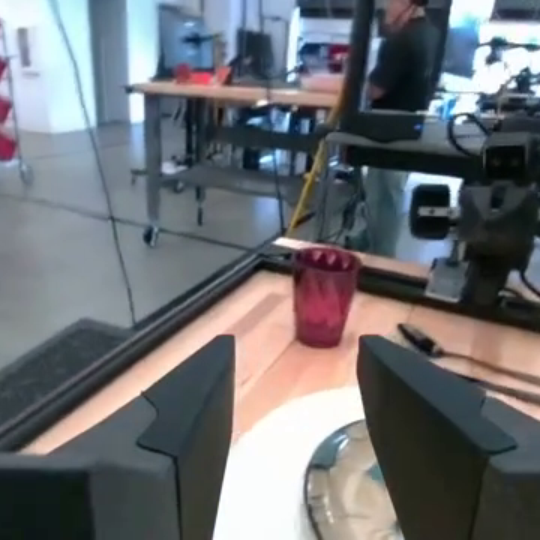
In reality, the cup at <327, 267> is 0.072 metres wide.
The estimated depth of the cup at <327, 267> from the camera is 0.654 metres.
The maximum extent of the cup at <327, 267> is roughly 0.132 metres.
